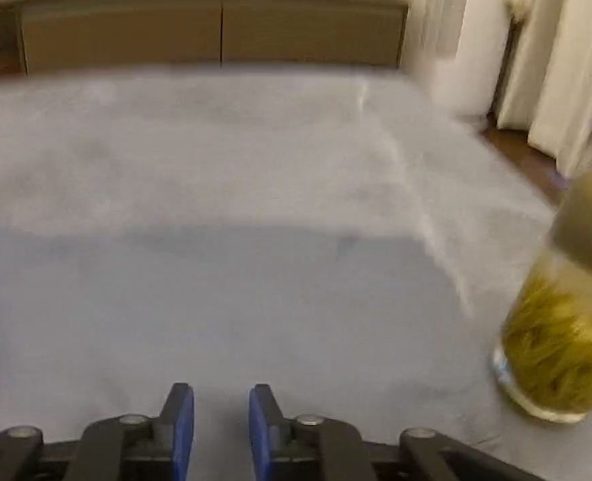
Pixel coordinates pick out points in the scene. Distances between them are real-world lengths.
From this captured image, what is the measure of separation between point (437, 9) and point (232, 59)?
743mm

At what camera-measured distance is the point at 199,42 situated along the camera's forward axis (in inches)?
56.51

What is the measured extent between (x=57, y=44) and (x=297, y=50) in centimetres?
73.2

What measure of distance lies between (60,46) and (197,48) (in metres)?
0.41

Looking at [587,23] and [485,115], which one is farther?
[485,115]

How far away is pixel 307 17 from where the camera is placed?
1.49m

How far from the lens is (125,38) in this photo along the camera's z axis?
1352 mm

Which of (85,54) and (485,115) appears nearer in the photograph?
(85,54)

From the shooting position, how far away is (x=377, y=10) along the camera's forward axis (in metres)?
1.54

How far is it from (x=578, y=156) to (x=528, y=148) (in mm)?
234

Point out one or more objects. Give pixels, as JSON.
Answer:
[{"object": "cloth", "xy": [83, 297]}]

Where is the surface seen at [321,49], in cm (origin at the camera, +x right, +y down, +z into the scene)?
(9.5, -61.6, 156.6)

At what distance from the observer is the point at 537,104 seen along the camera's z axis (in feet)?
6.00

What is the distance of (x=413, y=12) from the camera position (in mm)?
1661

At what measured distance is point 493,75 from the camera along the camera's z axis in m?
1.76

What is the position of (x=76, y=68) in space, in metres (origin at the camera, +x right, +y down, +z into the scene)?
(-0.629, -0.527, 1.351)

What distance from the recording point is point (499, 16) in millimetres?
1606
